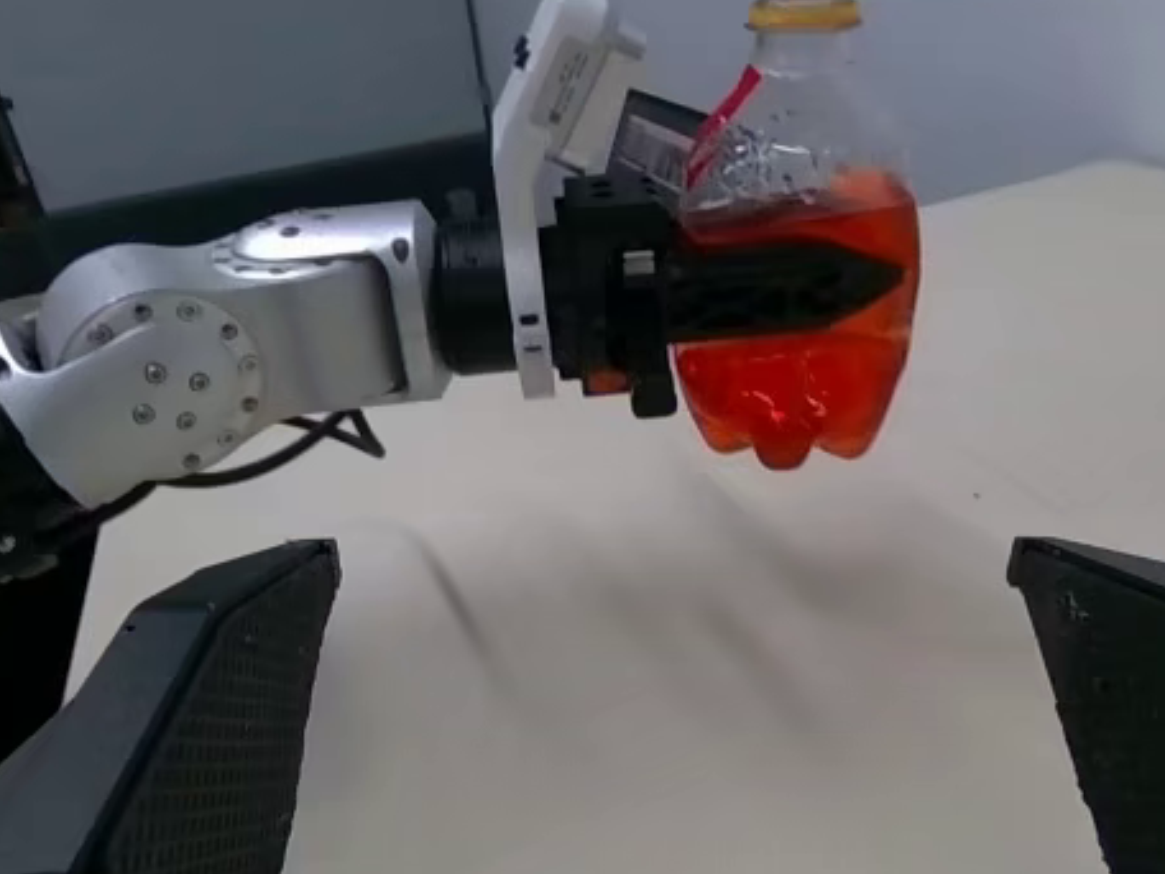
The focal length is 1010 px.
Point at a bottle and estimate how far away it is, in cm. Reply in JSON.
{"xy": [798, 159], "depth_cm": 26.2}
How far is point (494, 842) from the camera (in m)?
0.275
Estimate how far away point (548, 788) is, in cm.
29.0
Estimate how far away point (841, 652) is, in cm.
32.4
